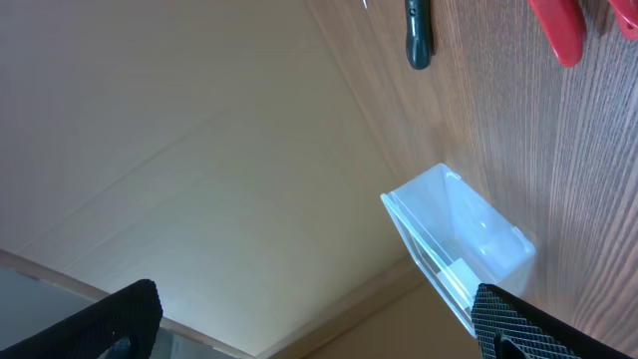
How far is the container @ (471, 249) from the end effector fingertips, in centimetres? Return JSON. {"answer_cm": 34.5}
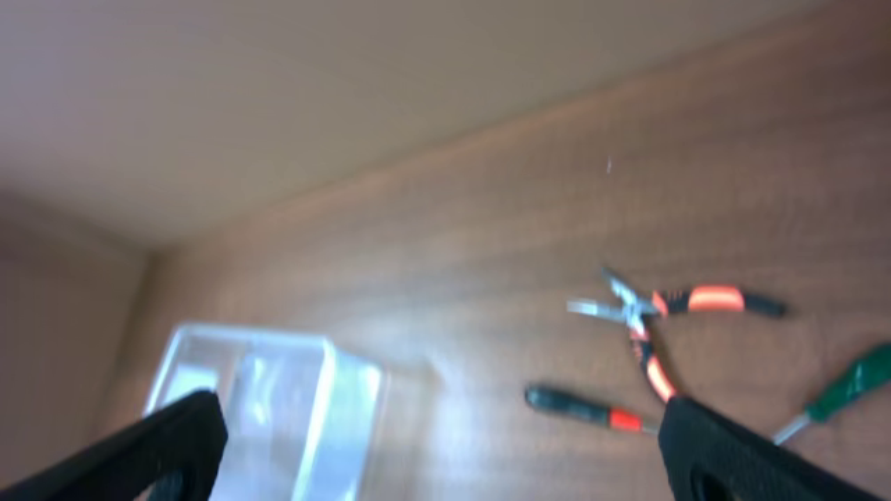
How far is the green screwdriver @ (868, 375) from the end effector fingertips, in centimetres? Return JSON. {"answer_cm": 35.6}
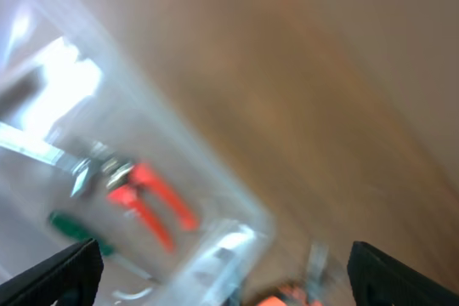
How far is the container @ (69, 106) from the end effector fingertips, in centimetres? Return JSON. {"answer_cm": 29.5}
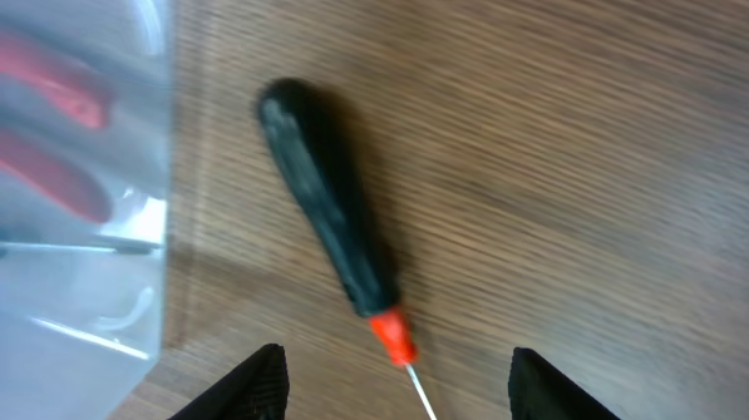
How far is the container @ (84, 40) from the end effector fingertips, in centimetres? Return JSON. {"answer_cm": 14.5}
